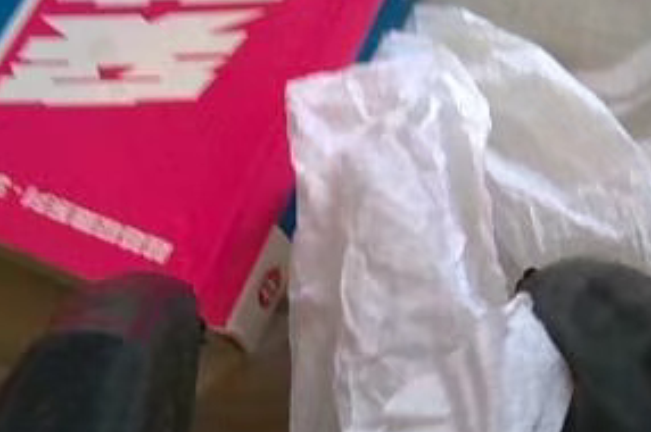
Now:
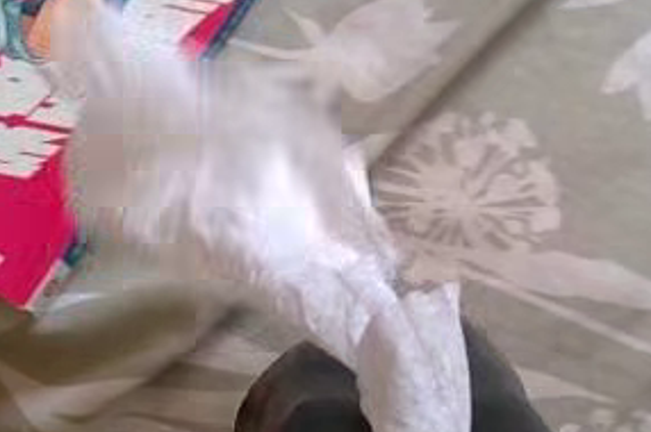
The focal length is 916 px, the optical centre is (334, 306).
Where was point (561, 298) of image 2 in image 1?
out of view
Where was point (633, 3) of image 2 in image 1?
out of view
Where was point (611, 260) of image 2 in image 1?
out of view
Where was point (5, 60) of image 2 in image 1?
out of view
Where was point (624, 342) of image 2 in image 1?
out of view
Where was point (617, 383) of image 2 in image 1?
out of view
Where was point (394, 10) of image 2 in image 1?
out of view
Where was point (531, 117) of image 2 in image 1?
out of view
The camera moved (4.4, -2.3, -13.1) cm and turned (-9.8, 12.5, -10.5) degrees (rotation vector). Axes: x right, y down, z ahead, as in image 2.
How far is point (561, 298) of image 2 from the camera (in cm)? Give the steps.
In image 1: out of view, so can't triangulate
Estimated depth ≈ 29.1 cm
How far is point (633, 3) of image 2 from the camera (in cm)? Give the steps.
In image 1: out of view, so can't triangulate
Estimated depth ≈ 30.2 cm
